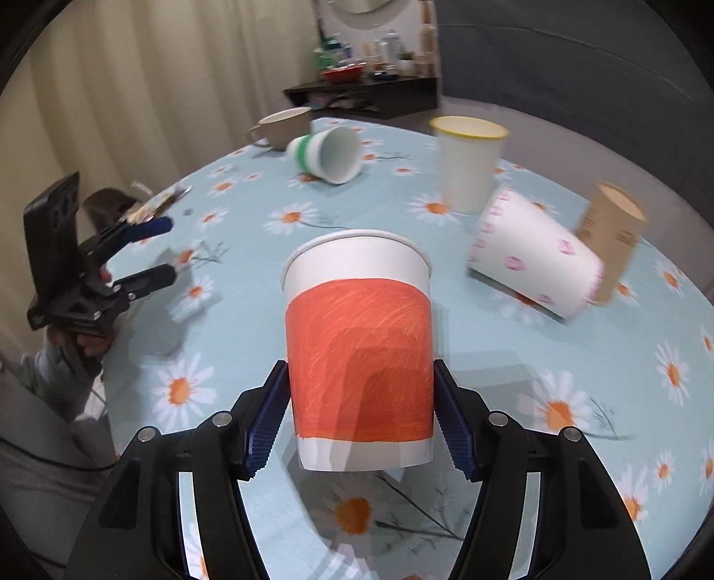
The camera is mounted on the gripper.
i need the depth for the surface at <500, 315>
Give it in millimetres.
around 174 millimetres

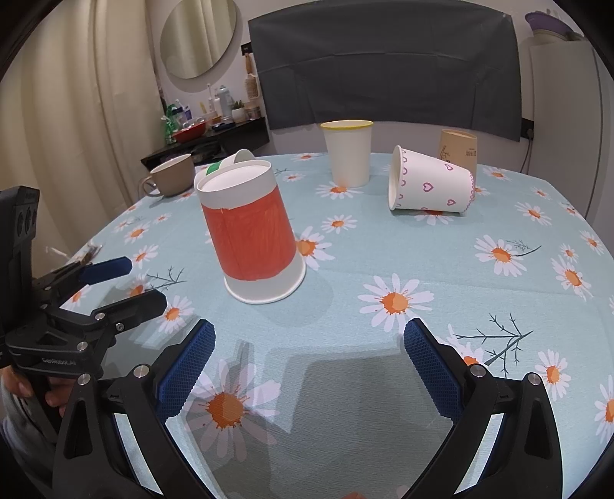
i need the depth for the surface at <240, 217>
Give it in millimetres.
around 139 millimetres

